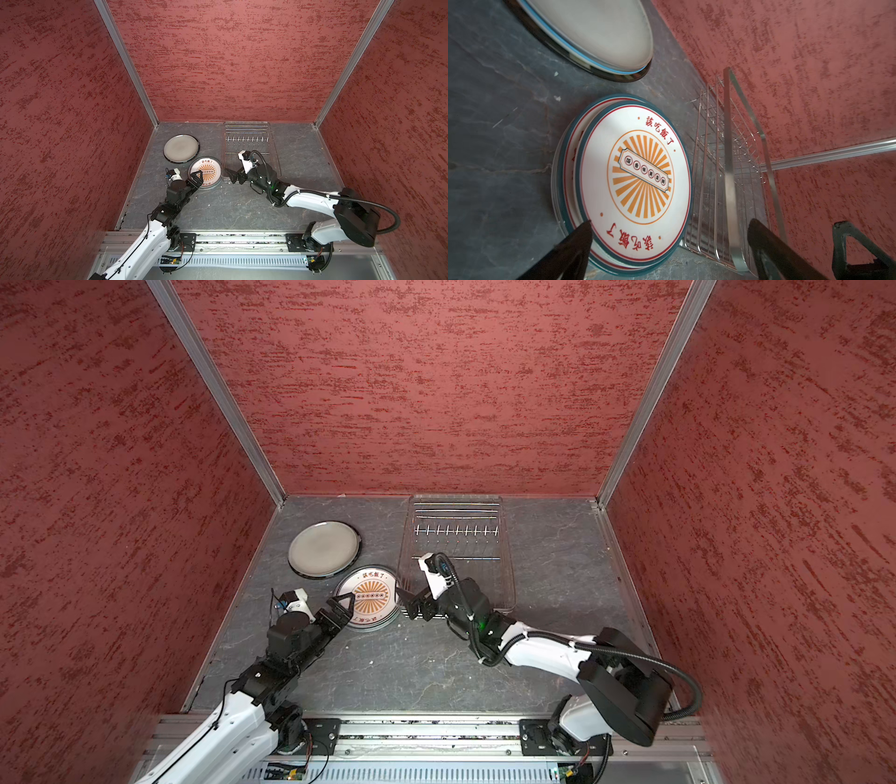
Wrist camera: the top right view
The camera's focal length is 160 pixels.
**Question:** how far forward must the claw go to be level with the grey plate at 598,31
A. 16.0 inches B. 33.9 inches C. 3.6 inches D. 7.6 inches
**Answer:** D

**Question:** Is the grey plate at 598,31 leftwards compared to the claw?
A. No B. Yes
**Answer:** B

